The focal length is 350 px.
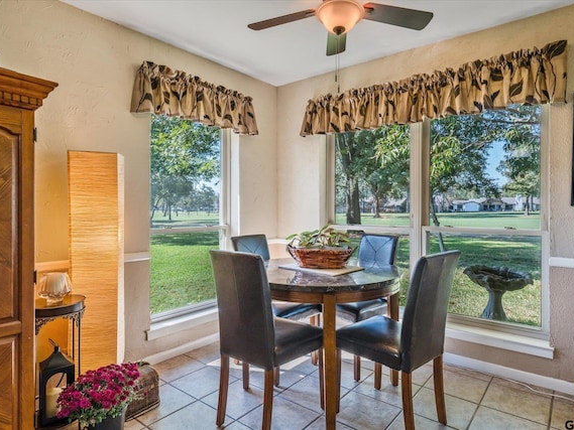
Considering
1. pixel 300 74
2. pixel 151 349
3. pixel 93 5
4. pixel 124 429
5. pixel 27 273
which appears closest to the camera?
pixel 27 273

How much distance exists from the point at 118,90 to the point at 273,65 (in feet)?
4.73

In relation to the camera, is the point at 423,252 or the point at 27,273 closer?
the point at 27,273

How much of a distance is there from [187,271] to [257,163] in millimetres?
1334

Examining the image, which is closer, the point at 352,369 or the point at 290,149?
the point at 352,369

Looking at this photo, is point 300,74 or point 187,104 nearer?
point 187,104

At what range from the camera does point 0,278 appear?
1442mm

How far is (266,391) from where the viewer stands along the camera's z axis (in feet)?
6.00

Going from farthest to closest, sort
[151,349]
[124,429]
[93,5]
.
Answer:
[151,349] → [93,5] → [124,429]

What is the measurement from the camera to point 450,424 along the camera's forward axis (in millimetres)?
2000

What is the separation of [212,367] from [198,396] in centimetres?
43

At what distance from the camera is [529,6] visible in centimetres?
232

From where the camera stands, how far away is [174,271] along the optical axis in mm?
3165

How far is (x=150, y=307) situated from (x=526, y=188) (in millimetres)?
3094

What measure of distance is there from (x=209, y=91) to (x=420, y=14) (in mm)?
1921

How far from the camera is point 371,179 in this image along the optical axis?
340 centimetres

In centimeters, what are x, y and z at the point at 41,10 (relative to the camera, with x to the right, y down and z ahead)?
(-154, -129, 224)

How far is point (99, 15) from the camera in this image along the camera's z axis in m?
2.49

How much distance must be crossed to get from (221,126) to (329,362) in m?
2.27

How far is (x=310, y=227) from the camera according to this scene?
3.74 metres

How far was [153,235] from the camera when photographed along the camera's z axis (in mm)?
2975

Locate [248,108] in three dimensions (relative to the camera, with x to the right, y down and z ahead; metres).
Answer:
(-0.38, -1.07, 3.53)

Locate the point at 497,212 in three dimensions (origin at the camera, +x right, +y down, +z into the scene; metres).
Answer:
(1.66, -0.02, 2.73)
